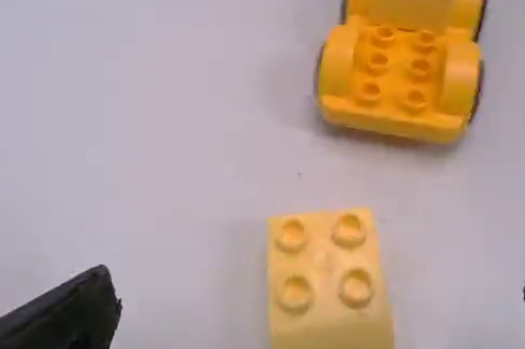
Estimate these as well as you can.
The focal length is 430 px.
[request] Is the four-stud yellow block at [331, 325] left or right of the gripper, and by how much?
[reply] Right 0.002 m
